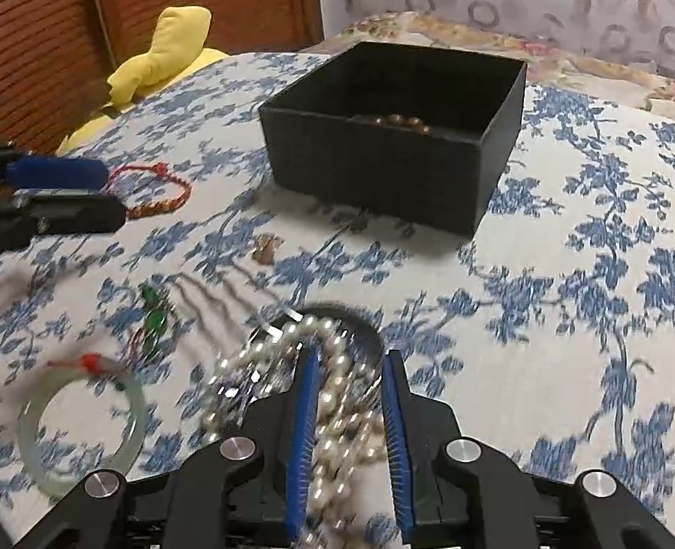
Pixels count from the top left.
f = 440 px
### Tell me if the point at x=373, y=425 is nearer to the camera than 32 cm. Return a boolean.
True

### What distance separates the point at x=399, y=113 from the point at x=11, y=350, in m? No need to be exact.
Straight-line distance, the point at x=399, y=113 to the point at x=11, y=350: 0.32 m.

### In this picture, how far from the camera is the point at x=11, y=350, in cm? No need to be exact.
The point at x=11, y=350 has a depth from the camera of 21 cm.

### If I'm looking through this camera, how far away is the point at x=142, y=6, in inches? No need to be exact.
Seen from the camera, the point at x=142, y=6 lies at a depth of 32 in.

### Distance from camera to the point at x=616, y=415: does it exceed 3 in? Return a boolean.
True

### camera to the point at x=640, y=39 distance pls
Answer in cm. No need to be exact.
The range from the camera to the point at x=640, y=39 is 146 cm.

